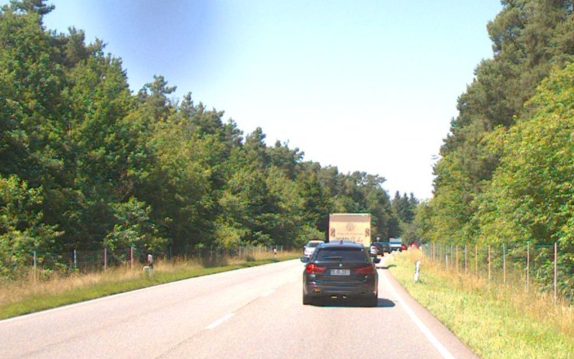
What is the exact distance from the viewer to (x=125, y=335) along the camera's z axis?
1825cm

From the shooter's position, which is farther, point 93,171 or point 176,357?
point 93,171

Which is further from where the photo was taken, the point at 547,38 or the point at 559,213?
the point at 547,38

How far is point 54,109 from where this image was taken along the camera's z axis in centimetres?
5685

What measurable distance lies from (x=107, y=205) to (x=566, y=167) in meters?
27.4

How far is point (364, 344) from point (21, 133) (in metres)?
32.6

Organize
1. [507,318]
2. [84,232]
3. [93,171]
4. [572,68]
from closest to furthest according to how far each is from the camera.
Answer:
[507,318]
[572,68]
[84,232]
[93,171]

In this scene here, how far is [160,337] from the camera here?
701 inches

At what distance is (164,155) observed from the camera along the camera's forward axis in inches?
2641

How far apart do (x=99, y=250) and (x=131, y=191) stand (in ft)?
27.0

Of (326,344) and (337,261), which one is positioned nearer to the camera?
(326,344)

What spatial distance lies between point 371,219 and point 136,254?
56.0 feet

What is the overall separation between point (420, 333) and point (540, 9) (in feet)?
180

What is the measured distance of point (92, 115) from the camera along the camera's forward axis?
62215 millimetres

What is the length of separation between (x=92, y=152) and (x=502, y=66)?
34930mm

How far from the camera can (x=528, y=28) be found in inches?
2784

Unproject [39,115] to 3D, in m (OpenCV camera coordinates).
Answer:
(-10.48, -2.55, 48.41)

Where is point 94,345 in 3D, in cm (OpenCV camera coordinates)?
(-282, 232, 1654)

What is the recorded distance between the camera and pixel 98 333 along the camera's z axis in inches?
724

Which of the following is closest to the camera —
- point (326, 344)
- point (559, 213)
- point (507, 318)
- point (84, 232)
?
point (326, 344)

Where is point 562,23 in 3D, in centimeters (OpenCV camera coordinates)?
(1674, -903, 6740)

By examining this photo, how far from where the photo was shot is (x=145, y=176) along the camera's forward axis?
61.3m

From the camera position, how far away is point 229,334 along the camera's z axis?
60.8 feet
